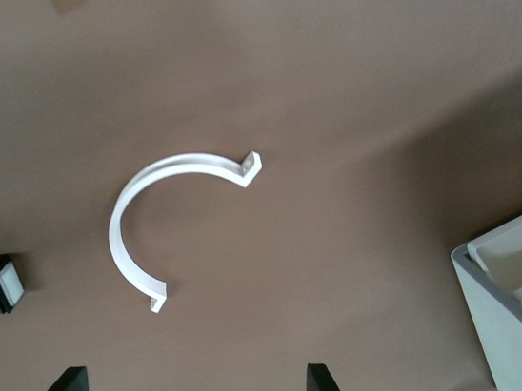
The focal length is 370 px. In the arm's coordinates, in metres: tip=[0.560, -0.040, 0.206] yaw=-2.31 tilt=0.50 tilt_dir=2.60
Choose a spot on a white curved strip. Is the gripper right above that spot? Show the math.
White curved strip: at (208, 164)
Where the gripper would land: (184, 174)
Error right in the picture: about 0.021 m
Error up in the picture: about 0.012 m
Picture right, in the arm's axes = (cos(yaw), sin(yaw)) = (cos(-2.31), sin(-2.31)) = (-0.674, -0.739)
Picture up, in the arm's axes = (-sin(yaw), cos(yaw)) = (0.739, -0.674)
Move = error right * picture right + error up * picture up = 0.021 * (-0.674, -0.739) + 0.012 * (0.739, -0.674) = (-0.005, -0.024) m
Goal = tip + move = (0.560, -0.040) + (-0.005, -0.024) = (0.555, -0.064) m
Distance to move = sqrt((-0.005)^2 + (-0.024)^2) = 0.025 m
Lined up (within 0.02 m)? 0.025 >= 0.02, so no
